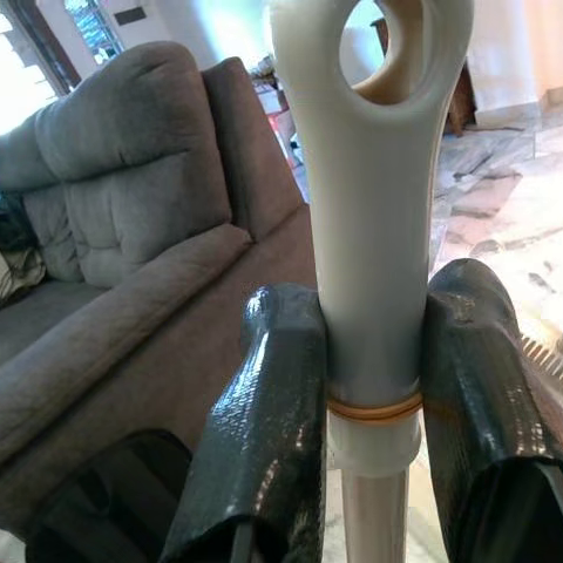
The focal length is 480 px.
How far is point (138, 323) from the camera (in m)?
0.867
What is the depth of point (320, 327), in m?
0.087
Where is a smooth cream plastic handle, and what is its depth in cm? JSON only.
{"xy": [370, 134], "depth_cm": 6.6}
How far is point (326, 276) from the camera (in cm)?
8.5
